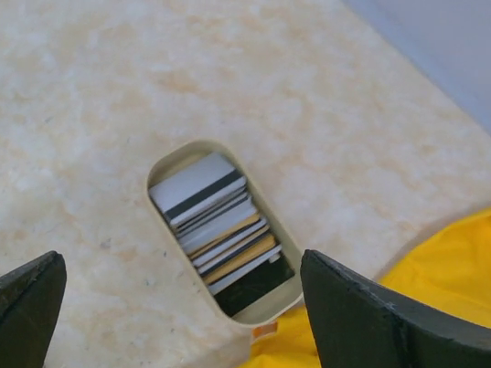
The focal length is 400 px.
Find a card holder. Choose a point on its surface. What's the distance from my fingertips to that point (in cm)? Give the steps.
Where the fingertips would meet: pixel (182, 258), depth ≈ 14.9 cm
Card holder: pixel (250, 306), depth ≈ 39.3 cm
Forward = object depth − fingertip depth = 39.3 − 14.9 = 24.4 cm
Right of the fingertips ≈ 6.1 cm
Down from the fingertips ≈ 8.2 cm
Distance = √(forward² + right² + down²) = √(24.4² + 6.1² + 8.2²) = 26.5 cm
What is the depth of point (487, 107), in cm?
48.6
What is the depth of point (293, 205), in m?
0.44
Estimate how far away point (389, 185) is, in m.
0.46
